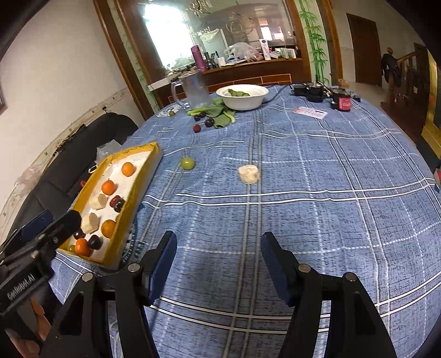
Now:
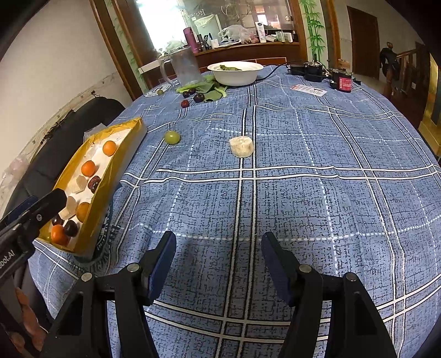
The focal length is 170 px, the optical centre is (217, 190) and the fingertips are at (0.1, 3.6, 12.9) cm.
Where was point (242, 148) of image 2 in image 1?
[250, 177]
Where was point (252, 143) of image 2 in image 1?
[258, 171]
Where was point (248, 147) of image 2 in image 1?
[254, 175]
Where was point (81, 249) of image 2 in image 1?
[109, 262]
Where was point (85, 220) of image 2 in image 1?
[112, 237]
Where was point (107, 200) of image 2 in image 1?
[130, 219]
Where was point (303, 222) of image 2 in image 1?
[298, 239]
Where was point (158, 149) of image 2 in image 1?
[175, 174]
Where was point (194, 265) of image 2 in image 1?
[211, 273]
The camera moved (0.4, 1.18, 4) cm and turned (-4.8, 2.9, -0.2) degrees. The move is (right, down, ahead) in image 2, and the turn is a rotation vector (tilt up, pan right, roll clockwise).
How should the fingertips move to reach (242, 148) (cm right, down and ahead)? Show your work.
In image 1: (250, 177)
Lens distortion: small
Without the rotation = (250, 177) rotated by (4.8, -2.9, 0.2) degrees = (241, 163)
Parallax in y = 163 − 148 = 15 px
Pixels from centre = 163 − 190 = -27 px
Depth = (focal length × move down − pixels from centre × move ahead) ÷ parallax = (170 × 1.18 − (-27) × 4) ÷ 15 = (200.6 − (-108)) ÷ 15 = 308.6 ÷ 15 = 20.6 cm
Right of the camera = (x − centre x) × depth ÷ focal length = (242 − 217) × 20.6 ÷ 170 = 3.0 cm
Down from the camera = (y − centre y) × depth ÷ focal length = (148 − 190) × 20.6 ÷ 170 = -5.1 cm
Offset = (right, down, depth) − fingertips = (3.0, -5.1, 20.6) − (0.1, 3.6, 12.9) = (2.9, -8.7, 7.7) cm
If I closed now, would that point be between the fingertips? no
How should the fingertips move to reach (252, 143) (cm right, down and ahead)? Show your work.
In image 1: (258, 171)
Lens distortion: too large to triangulate
Depth ≈ 20.8 cm
Right of the camera ≈ 4.5 cm
Down from the camera ≈ -6.0 cm
Offset = (right, down, depth) − fingertips = (4.5, -6.0, 20.8) − (0.1, 3.6, 12.9) = (4.4, -9.6, 7.9) cm
If I closed now, would that point be between the fingertips? no
